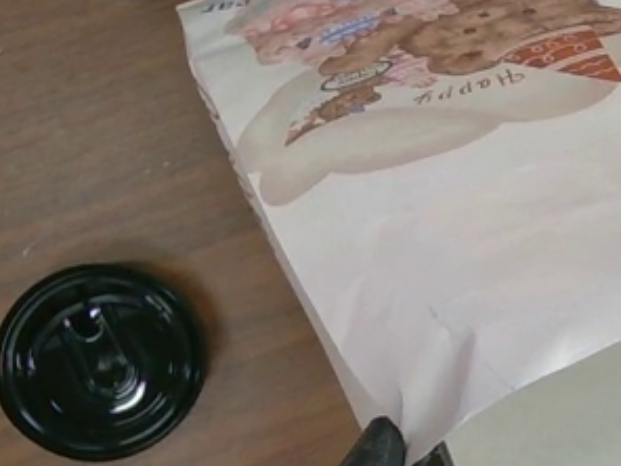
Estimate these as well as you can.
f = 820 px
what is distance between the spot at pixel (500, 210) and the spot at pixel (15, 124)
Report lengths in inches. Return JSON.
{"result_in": 12.8}

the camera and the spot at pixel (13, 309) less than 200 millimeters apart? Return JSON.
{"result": false}

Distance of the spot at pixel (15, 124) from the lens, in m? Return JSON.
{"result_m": 0.420}

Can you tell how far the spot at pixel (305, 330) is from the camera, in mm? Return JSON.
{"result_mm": 423}

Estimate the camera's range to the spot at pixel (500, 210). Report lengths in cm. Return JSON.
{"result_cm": 14.9}

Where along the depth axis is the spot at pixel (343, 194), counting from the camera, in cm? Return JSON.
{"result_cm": 17.1}

